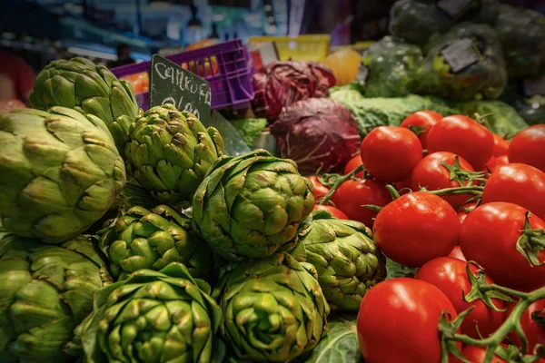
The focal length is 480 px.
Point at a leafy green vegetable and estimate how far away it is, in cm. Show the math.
Location: (385, 108)
Edge pixels: (331, 97), (456, 112)
Span in the image = √((456 − 331)² + (112 − 97)²) = 126 px
Real span ≈ 24.3 cm
Distance from the camera = focal length × real span ÷ span in the image = 480 × 24.3 ÷ 126 = 92.6 cm
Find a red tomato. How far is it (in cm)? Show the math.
Location: (416, 229)
Edge pixels: (374, 236), (459, 221)
Span in the image = √((459 − 374)² + (236 − 221)²) = 86 px
Real span ≈ 7.9 cm
Distance from the camera = focal length × real span ÷ span in the image = 480 × 7.9 ÷ 86 = 44.1 cm
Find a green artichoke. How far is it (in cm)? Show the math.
Location: (252, 205)
Edge pixels: (195, 228), (310, 182)
Span in the image = √((310 − 195)² + (228 − 182)²) = 124 px
Real span ≈ 9.9 cm
Distance from the camera = focal length × real span ÷ span in the image = 480 × 9.9 ÷ 124 = 38.3 cm
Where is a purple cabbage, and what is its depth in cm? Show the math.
Location: (317, 135)
Edge pixels: (272, 123), (359, 146)
Span in the image = √((359 − 272)² + (146 − 123)²) = 90 px
Real span ≈ 14.7 cm
Distance from the camera = focal length × real span ÷ span in the image = 480 × 14.7 ÷ 90 = 78.4 cm
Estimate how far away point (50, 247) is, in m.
0.391
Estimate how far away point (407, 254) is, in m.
0.452
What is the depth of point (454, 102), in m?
1.005
